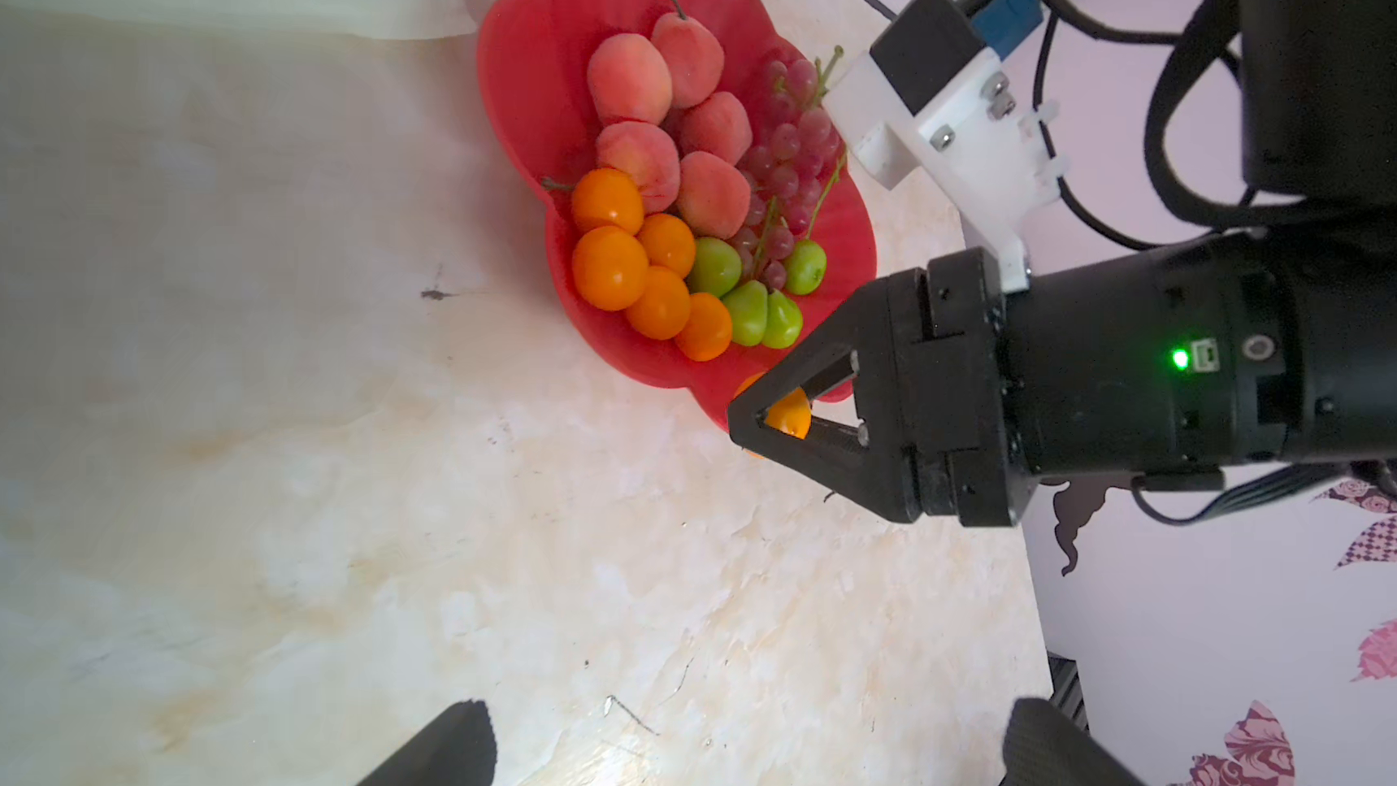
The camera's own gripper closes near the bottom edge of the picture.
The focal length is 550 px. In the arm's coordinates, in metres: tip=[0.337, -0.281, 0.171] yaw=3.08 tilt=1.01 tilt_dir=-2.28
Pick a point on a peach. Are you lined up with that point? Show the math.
Peach: at (631, 76)
Spot straight below the gripper: (447, 660)
Gap right in the image ~ 0.036 m
Gap up in the image ~ 0.243 m
Image right, in the arm's axes = (cos(yaw), sin(yaw)) = (cos(3.08), sin(3.08)) = (-0.998, 0.062)
Image up, in the arm's axes = (-sin(yaw), cos(yaw)) = (-0.062, -0.998)
Move = gap right * image right + gap up * image up = 0.036 * (-0.998, 0.062) + 0.243 * (-0.062, -0.998) = (-0.051, -0.240) m
Target = tip + move = (0.337, -0.281) + (-0.051, -0.240) = (0.286, -0.521) m
Distance to move = sqrt((-0.051)**2 + (-0.240)**2) = 0.245 m
Lined up (within 0.02 m)? 0.245 >= 0.02, so no
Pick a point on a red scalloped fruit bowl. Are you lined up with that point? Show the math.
Red scalloped fruit bowl: at (549, 23)
Spot straight below the gripper: (447, 660)
Gap right in the image ~ -0.006 m (measured in the arm's xy plane; from this camera angle, the point appears right of the landing spot)
Gap up in the image ~ 0.237 m
Image right, in the arm's axes = (cos(yaw), sin(yaw)) = (cos(3.08), sin(3.08)) = (-0.998, 0.062)
Image up, in the arm's axes = (-sin(yaw), cos(yaw)) = (-0.062, -0.998)
Move = gap right * image right + gap up * image up = -0.006 * (-0.998, 0.062) + 0.237 * (-0.062, -0.998) = (-0.009, -0.237) m
Target = tip + move = (0.337, -0.281) + (-0.009, -0.237) = (0.328, -0.518) m
Distance to move = sqrt((-0.009)**2 + (-0.237)**2) = 0.237 m
Lined up (within 0.02 m)? 0.237 >= 0.02, so no
